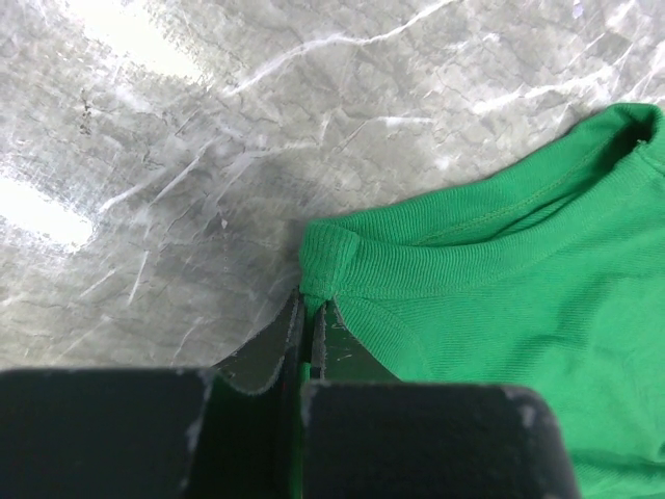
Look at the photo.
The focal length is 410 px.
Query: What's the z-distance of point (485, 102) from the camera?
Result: 0.174m
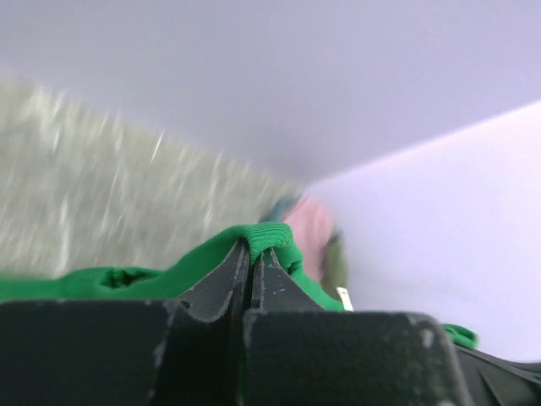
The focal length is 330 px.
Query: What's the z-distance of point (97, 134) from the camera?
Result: 0.548m
